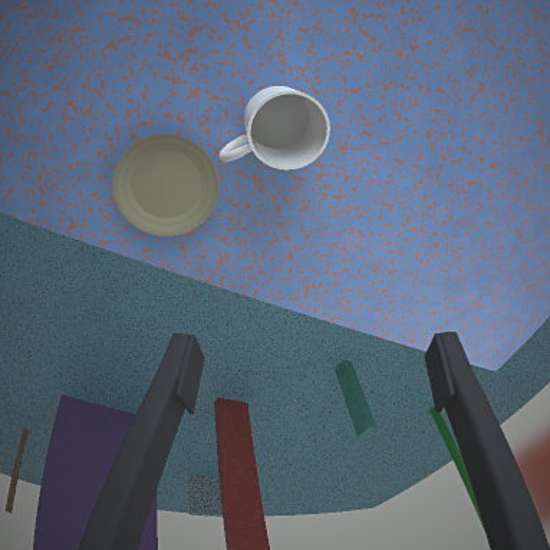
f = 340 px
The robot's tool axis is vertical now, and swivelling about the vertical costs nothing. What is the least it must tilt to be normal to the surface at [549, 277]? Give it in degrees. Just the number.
0
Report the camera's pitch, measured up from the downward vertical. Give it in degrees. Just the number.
36
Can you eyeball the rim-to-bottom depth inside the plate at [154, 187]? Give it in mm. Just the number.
10
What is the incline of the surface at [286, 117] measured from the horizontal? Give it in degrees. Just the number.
0
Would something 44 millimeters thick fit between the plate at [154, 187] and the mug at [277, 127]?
No
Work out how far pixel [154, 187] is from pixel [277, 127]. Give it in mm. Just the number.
168
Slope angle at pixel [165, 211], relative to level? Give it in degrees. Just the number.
2
